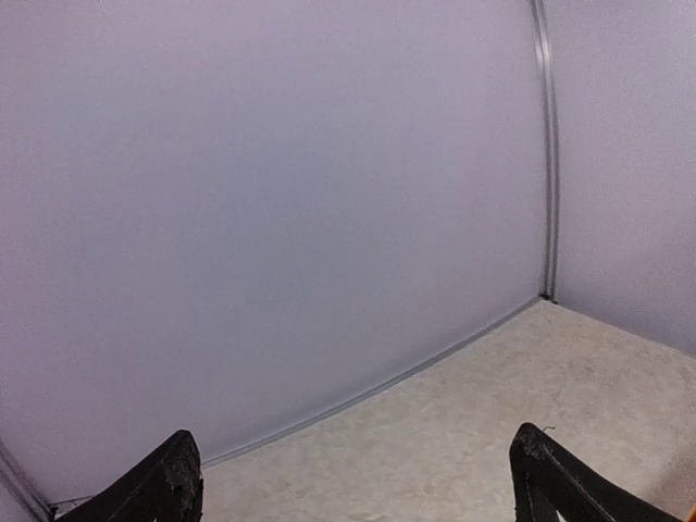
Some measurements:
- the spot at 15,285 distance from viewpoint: 35.3 cm
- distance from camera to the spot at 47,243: 36.8 cm
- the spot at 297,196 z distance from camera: 52.5 cm
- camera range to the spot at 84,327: 41.3 cm
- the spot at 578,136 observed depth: 73.8 cm
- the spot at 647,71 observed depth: 53.3 cm
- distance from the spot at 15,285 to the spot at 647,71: 110.4 cm
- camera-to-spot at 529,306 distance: 86.9 cm
